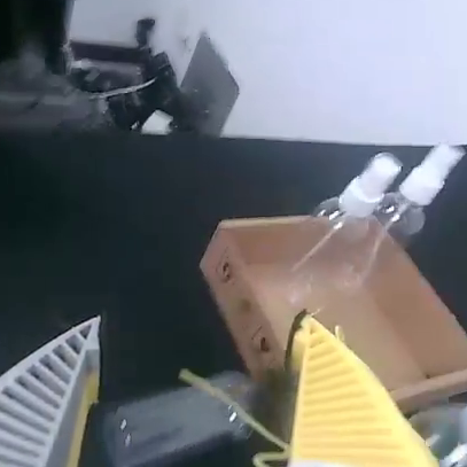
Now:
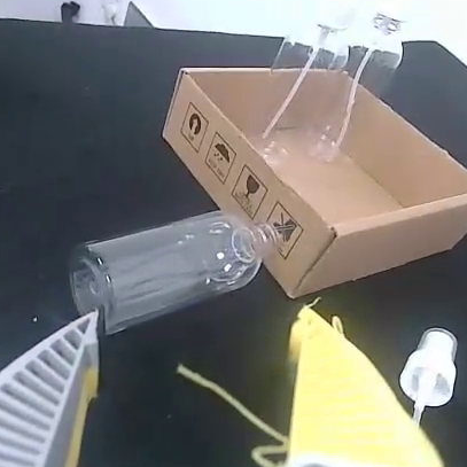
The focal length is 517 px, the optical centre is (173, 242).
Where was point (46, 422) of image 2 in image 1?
on the gripper
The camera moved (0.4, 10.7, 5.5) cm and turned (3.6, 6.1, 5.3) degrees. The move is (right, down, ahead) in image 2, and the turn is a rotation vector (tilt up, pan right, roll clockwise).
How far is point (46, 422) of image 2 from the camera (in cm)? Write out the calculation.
Match in image 1: it moves with the camera, so can't triangulate
Estimated depth ≈ 9.1 cm
